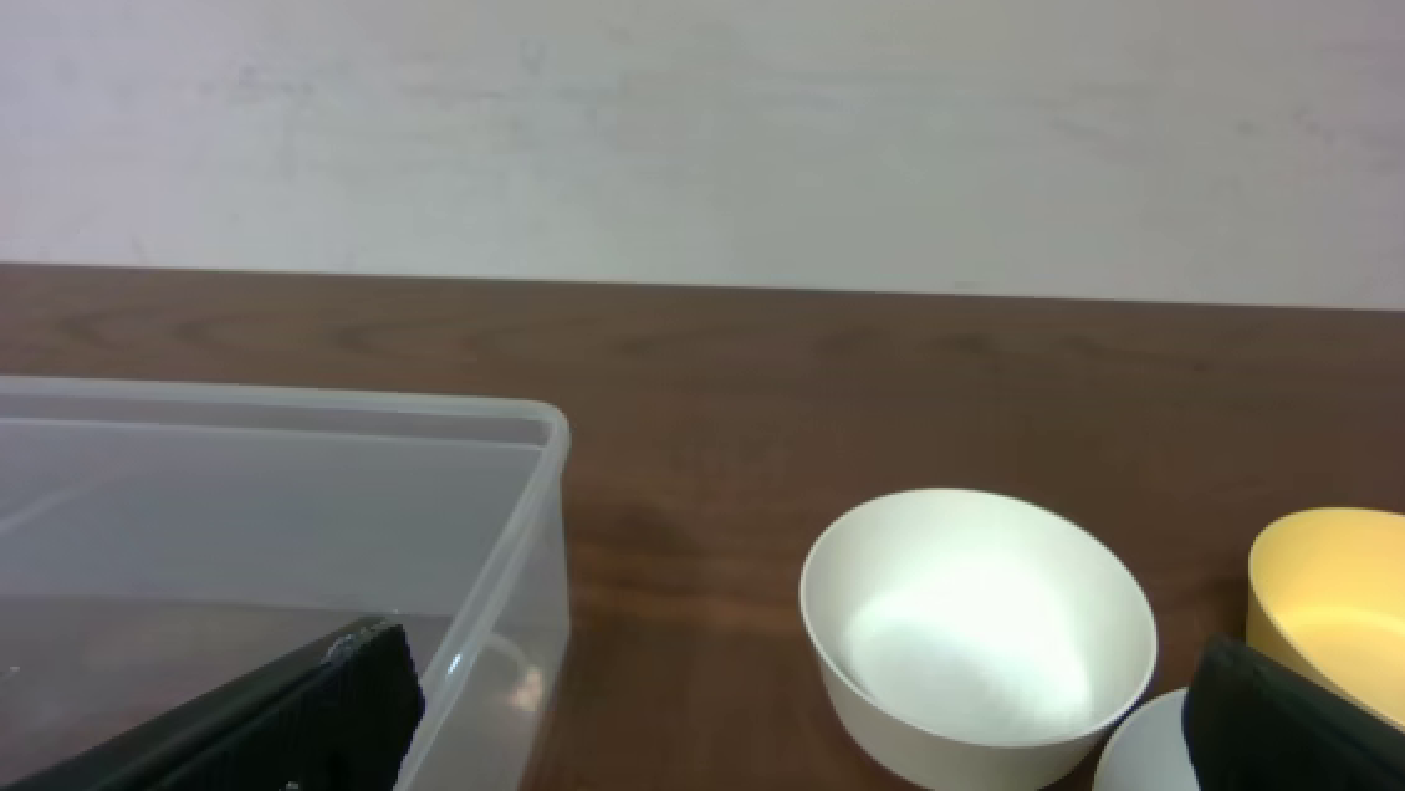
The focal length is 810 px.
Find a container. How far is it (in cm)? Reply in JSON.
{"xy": [976, 610], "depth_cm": 32.9}
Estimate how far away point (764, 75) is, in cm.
51.5
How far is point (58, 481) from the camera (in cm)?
31.3
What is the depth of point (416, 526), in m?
0.308
